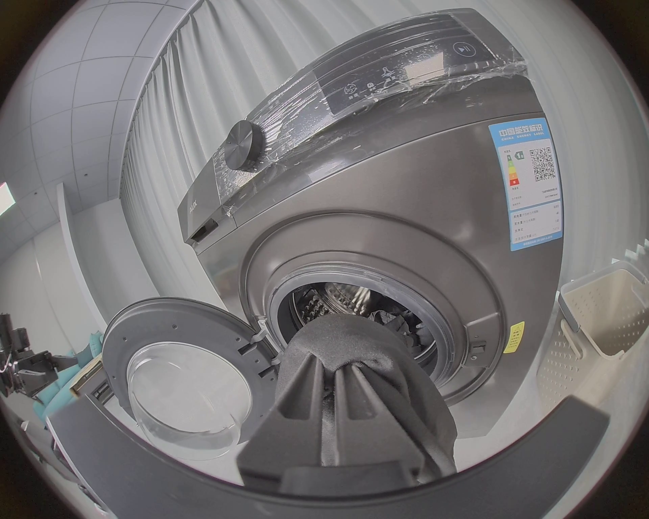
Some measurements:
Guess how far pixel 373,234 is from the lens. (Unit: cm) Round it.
17 cm
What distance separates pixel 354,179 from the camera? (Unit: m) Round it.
0.15 m
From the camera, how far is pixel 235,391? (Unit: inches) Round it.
12 in
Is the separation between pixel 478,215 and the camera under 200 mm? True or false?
True
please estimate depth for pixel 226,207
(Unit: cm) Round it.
23 cm
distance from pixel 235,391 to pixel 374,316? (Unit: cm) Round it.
38 cm
